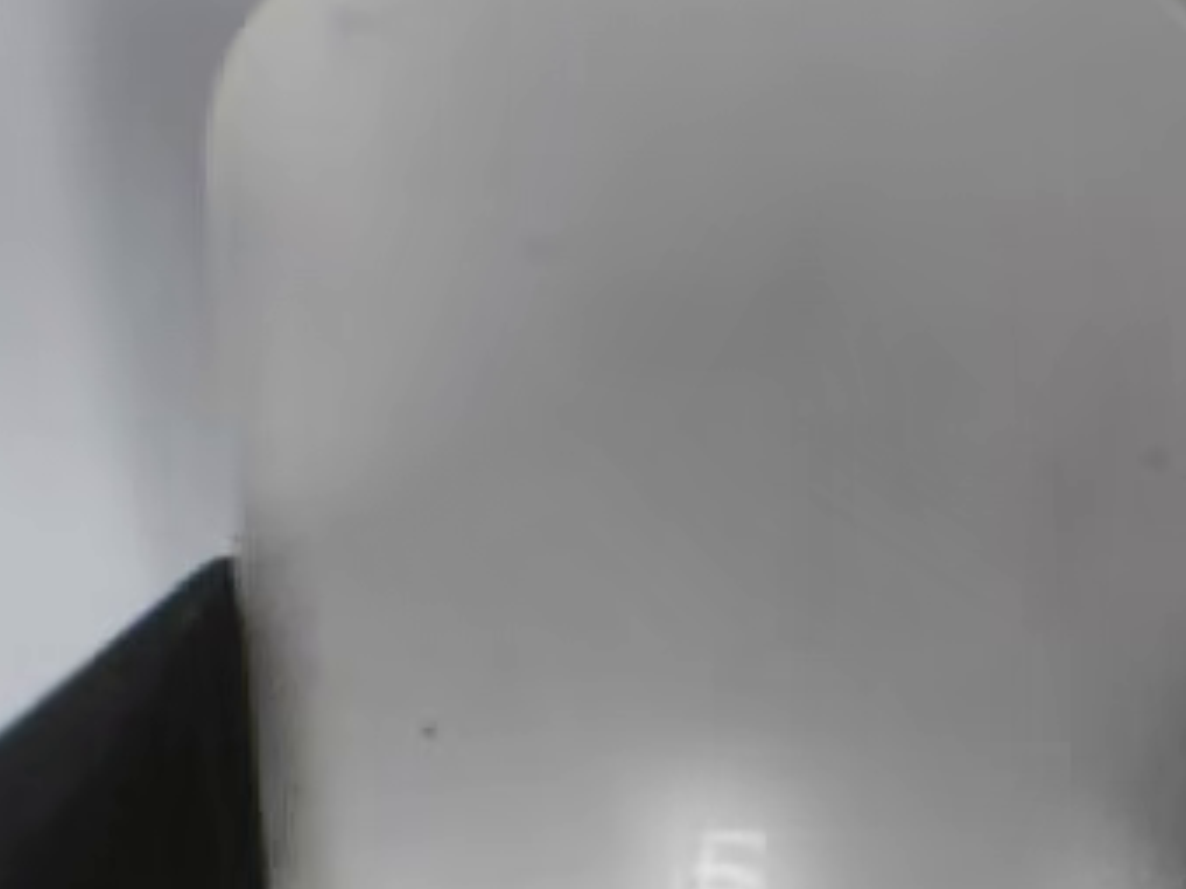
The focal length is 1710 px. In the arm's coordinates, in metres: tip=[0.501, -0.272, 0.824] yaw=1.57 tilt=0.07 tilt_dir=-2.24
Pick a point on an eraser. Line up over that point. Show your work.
Eraser: pixel (732, 400)
Going straight down, the gripper lands at: (757, 660)
Gap right in the picture: about -0.001 m
Gap up in the picture: about 0.025 m
Picture right, in the arm's axes = (cos(yaw), sin(yaw)) = (cos(1.57), sin(1.57)) = (0.001, 1.000)
Picture up, in the arm's axes = (-sin(yaw), cos(yaw)) = (-1.000, 0.001)
Move = gap right * picture right + gap up * picture up = -0.001 * (0.001, 1.000) + 0.025 * (-1.000, 0.001) = (-0.025, -0.001) m
Target = tip + move = (0.501, -0.272) + (-0.025, -0.001) = (0.476, -0.273) m
Distance to move = sqrt((-0.025)^2 + (-0.001)^2) = 0.025 m
Lined up before moving (within 0.02 m)? 0.025 >= 0.02, so no
